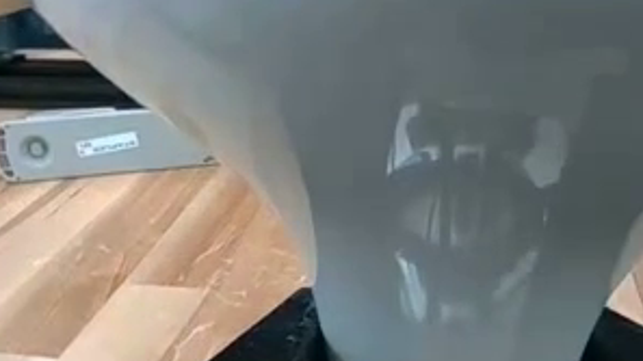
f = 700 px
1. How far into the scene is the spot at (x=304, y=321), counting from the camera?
0.092 metres
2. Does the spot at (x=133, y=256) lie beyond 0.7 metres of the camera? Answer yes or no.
no
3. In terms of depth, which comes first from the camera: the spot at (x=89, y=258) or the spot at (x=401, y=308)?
the spot at (x=401, y=308)
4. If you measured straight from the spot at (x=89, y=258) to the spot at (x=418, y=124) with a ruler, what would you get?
0.320 metres
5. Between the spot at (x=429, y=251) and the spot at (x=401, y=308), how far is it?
0.009 metres
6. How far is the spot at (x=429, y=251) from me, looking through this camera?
0.064 metres
